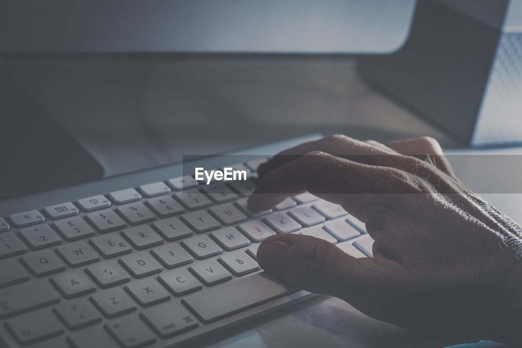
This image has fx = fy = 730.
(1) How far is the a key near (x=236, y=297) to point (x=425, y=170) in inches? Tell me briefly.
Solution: Best guess: 6.1 inches.
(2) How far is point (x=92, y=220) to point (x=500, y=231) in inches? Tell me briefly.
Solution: Best guess: 9.4 inches.
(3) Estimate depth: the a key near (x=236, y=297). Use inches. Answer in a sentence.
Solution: It's 15.1 inches away.
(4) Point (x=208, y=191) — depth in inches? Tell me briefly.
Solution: Maybe 18.5 inches.
